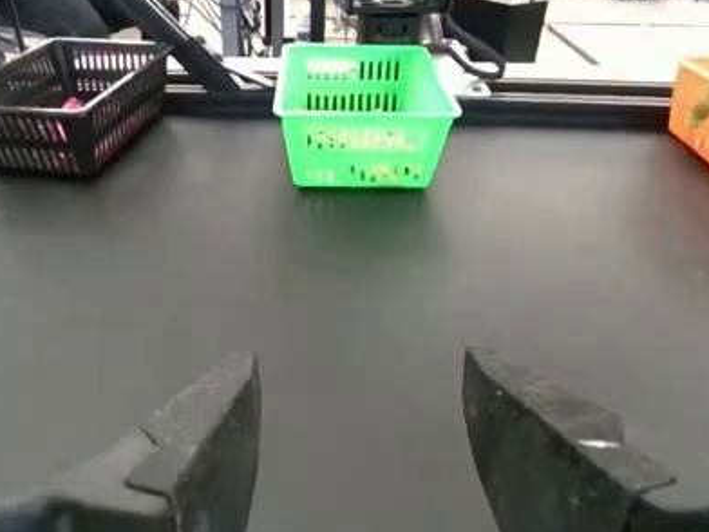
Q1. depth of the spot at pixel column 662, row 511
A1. approximately 5.6 centimetres

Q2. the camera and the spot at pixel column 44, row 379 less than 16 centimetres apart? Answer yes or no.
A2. no

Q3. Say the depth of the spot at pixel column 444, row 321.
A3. approximately 28.3 centimetres

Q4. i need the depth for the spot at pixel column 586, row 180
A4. approximately 42.4 centimetres

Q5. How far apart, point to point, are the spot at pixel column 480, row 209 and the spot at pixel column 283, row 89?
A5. approximately 15.1 centimetres

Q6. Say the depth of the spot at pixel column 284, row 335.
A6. approximately 26.8 centimetres

